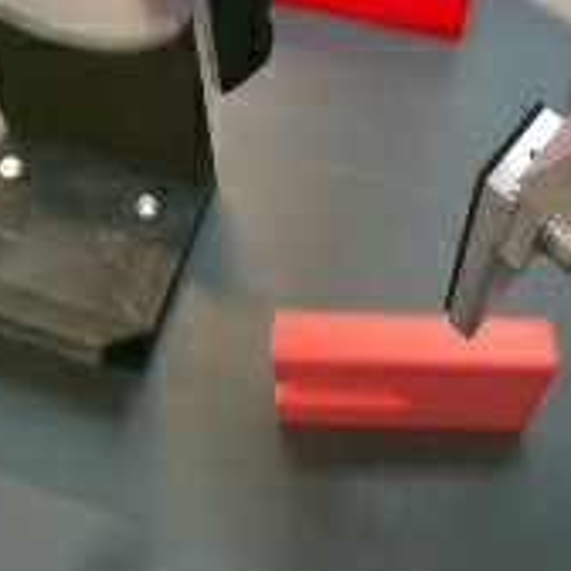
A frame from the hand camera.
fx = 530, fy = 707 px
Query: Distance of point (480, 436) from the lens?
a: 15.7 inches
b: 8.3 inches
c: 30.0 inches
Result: b
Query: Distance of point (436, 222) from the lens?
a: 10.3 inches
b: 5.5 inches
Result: a
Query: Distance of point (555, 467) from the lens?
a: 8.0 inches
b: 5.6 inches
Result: a
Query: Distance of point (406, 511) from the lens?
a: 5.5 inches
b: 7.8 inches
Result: b
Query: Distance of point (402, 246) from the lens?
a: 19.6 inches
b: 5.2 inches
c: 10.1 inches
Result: c
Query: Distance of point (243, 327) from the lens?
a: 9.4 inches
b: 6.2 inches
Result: a
